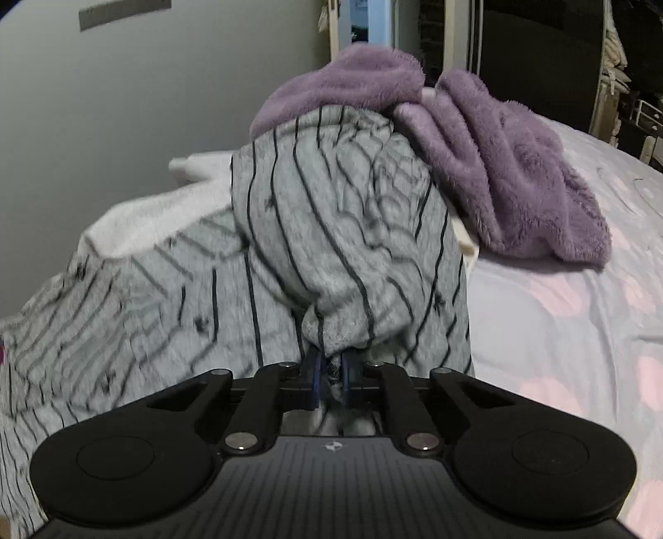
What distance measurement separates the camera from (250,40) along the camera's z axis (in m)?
1.16

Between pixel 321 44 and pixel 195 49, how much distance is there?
0.84 meters

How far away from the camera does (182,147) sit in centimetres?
115.8

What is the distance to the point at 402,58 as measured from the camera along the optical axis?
12.37 inches

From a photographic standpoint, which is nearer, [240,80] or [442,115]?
[442,115]

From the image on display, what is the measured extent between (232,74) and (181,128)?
0.37m

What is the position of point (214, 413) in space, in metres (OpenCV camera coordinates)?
(-0.033, 0.037, 0.075)

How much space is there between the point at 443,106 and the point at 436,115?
0.02 metres

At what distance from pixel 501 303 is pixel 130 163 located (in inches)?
51.18

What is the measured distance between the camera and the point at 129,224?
312 mm

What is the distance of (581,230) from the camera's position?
0.29m

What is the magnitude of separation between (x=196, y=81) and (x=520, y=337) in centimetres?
144.7

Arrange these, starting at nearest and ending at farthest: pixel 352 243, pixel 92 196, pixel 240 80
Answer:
pixel 352 243 → pixel 92 196 → pixel 240 80

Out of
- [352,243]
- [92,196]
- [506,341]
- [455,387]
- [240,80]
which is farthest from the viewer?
[240,80]

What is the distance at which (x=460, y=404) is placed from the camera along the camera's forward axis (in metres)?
0.07

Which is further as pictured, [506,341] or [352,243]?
[506,341]

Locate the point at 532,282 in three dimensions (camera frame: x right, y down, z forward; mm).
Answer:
(220, 3, 294)

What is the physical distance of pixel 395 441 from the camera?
6.1 cm

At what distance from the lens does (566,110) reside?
1.44 m

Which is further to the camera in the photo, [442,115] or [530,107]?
[530,107]

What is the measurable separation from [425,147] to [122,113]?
1171 mm

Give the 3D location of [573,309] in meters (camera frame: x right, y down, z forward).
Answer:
(0.259, 0.033, 0.262)

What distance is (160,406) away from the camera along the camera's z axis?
0.07 meters
